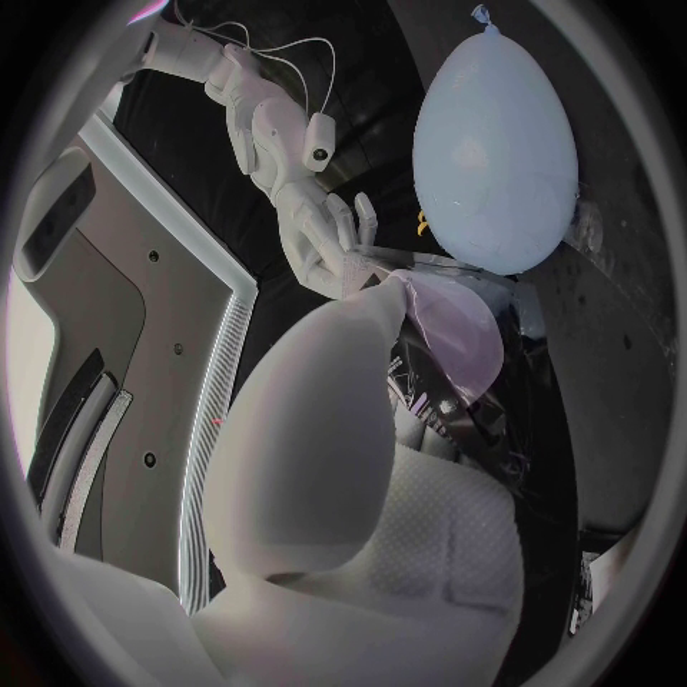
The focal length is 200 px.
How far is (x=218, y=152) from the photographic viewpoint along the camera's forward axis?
33.51 inches

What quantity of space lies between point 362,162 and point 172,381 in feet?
5.584

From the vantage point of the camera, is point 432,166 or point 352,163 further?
point 352,163

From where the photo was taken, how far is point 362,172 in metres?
1.031

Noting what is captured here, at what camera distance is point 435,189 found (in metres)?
0.138

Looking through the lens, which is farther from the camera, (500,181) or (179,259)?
(179,259)

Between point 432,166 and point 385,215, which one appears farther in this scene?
point 385,215

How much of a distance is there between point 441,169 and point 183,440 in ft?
5.415

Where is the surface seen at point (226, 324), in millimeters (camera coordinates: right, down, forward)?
(-1025, -142, 1476)

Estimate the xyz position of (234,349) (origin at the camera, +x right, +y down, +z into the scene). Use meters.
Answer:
(-0.964, 0.036, 1.502)

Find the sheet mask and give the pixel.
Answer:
(457, 334)

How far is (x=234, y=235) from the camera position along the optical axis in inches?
55.67

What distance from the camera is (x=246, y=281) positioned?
5.599ft

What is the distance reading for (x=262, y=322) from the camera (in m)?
1.499

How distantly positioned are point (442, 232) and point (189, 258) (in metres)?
1.746

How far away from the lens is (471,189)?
112mm

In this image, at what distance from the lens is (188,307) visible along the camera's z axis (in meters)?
1.172

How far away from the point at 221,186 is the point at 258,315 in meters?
0.909
